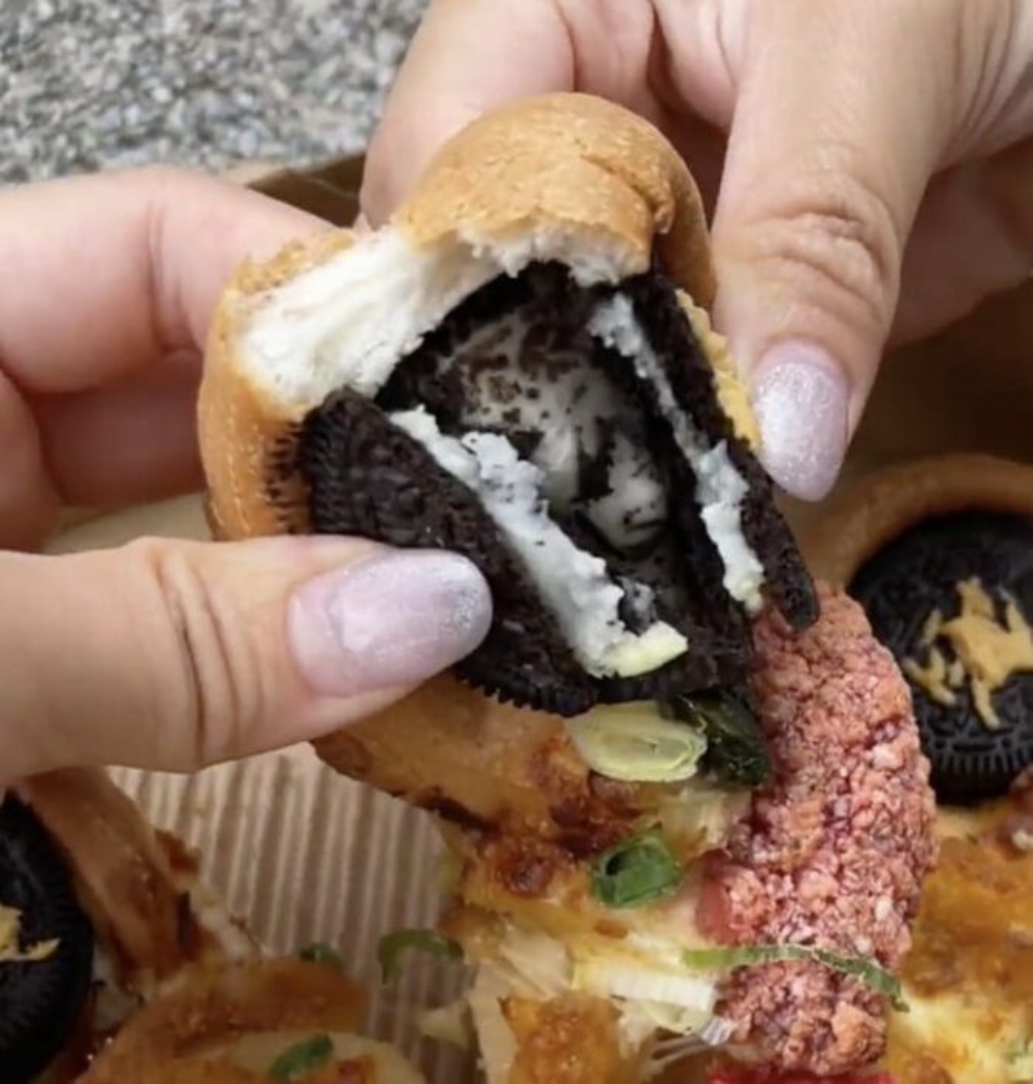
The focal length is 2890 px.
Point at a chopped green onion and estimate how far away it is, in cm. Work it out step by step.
Pixel: (799, 954)
Edges: (686, 950), (899, 981)
Apparent size = √((899 - 686)² + (981 - 950)²) = 215 px
True size ≈ 2.4 cm
Distance from the camera = focal length · true size / apparent size = 2890 · 2.4 / 215 = 32.3 cm
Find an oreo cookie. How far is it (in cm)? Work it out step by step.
Pixel: (567, 488)
Edges: (400, 363), (809, 623)
Apparent size = √((809 - 400)² + (623 - 363)²) = 485 px
True size ≈ 4.9 cm
Distance from the camera = focal length · true size / apparent size = 2890 · 4.9 / 485 = 29.2 cm
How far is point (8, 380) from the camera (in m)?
0.401
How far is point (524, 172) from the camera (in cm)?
27.8
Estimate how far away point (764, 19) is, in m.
0.379
